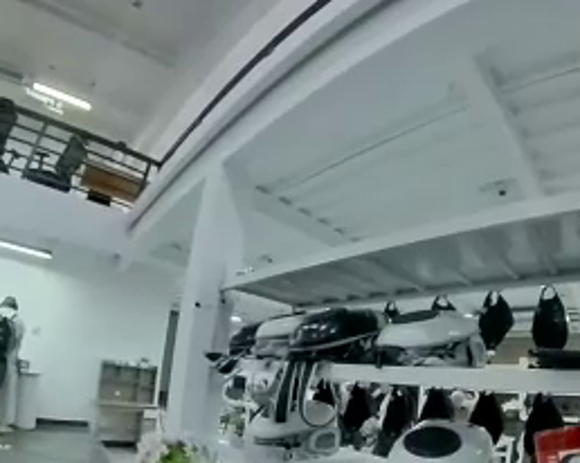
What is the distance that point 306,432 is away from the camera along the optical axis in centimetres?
130.7

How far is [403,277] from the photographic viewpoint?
1.39 metres

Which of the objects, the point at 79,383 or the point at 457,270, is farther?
the point at 79,383

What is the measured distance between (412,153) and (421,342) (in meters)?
1.60

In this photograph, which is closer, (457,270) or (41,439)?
(457,270)

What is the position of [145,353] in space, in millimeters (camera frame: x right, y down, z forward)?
(-2335, 1827, 4981)

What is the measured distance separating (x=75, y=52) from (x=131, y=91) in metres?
1.23

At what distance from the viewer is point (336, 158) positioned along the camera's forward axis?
242.8 centimetres

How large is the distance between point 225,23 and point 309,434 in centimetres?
529.1

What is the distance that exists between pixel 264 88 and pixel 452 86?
103.1cm

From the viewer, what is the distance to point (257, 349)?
4.540 feet

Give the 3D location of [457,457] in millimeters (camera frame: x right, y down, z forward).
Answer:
(455, 606, 716)

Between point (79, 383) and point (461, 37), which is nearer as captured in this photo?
point (461, 37)

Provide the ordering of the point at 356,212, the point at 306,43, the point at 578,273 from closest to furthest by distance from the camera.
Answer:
1. the point at 578,273
2. the point at 306,43
3. the point at 356,212

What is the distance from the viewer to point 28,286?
4.18m

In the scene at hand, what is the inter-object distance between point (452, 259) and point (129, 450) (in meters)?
5.01

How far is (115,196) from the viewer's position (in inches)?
175.89

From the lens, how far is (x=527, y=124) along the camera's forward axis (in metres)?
1.73

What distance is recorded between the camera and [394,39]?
50.31 inches

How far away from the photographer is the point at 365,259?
120.2 cm

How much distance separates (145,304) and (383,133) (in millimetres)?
4551

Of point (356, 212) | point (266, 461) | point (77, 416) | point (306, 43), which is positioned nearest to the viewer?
point (266, 461)

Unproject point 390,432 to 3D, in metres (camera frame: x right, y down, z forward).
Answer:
(0.462, 0.938, 1.356)
